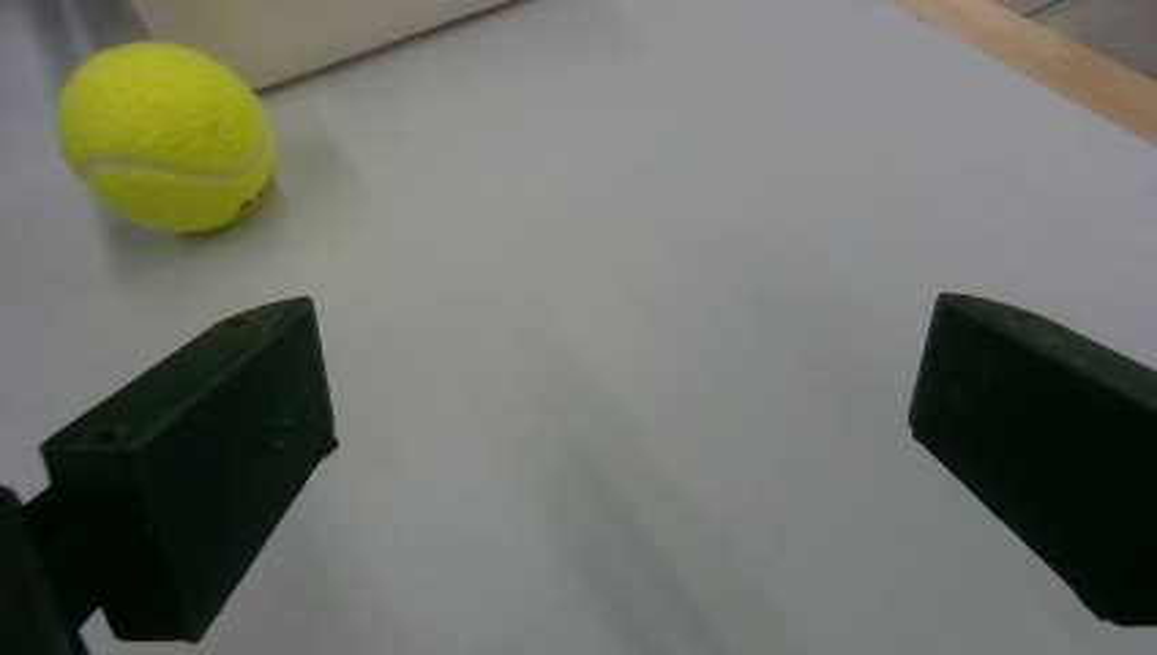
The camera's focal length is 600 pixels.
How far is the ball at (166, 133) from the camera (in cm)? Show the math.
Real size ≈ 6.2 cm
Edge pixels: (101, 199), (228, 72)
Apparent size = sqrt((228 - 101)^2 + (199 - 72)^2) = 180 px
Depth = focal length * real size / apparent size = 600 * 6.2 / 180 = 20.7 cm
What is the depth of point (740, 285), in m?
0.23
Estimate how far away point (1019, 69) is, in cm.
32.5
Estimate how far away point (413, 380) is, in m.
0.20
